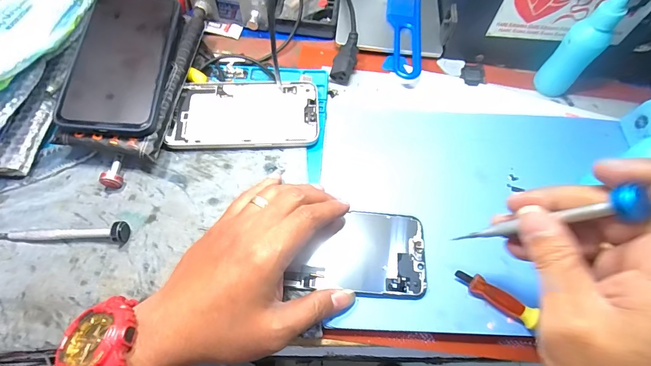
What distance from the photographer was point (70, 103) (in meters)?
0.293

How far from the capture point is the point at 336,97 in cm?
36.3

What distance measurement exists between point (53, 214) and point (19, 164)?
55 mm

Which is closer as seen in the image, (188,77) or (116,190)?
(116,190)

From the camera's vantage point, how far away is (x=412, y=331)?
26.3 cm

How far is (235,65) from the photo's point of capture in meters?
0.365

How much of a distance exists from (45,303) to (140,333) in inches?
4.42

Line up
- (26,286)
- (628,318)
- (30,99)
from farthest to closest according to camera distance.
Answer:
(30,99)
(26,286)
(628,318)

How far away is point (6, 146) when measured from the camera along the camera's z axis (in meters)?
0.299

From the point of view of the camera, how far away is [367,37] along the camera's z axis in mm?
390

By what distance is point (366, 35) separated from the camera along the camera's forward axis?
39.3 centimetres

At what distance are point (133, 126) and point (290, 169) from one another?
0.468 ft

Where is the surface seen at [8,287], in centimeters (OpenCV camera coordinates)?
(-24.8, 8.2, 26.6)

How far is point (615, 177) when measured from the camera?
162 millimetres

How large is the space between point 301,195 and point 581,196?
0.171m

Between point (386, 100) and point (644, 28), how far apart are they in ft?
0.814

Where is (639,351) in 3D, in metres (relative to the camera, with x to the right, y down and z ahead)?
(0.125, 0.067, 0.137)

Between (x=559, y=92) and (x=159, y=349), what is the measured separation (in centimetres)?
43.9

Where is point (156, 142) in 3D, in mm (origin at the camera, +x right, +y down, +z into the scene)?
(-151, -36, 305)

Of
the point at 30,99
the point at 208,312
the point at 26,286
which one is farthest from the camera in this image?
the point at 30,99

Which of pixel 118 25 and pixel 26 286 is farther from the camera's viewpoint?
pixel 118 25

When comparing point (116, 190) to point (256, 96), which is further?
point (256, 96)

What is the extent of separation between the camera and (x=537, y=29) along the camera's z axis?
346 millimetres
